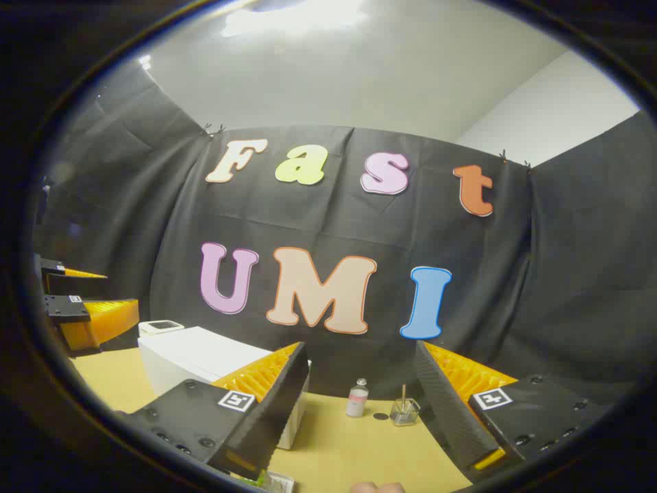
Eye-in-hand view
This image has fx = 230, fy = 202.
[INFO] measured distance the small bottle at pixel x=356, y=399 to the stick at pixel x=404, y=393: 0.18m.
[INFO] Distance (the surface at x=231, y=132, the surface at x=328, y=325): 1.17m.
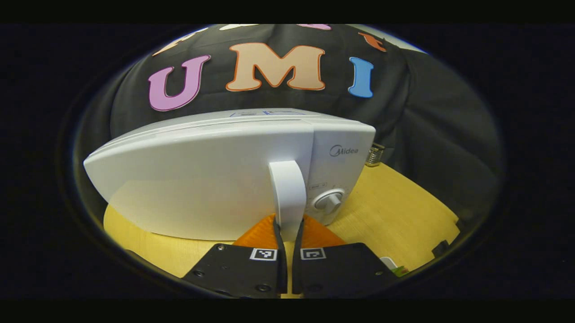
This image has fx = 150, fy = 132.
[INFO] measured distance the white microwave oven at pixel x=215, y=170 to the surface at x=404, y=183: 0.55m.
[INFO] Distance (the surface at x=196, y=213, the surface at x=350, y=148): 0.19m.
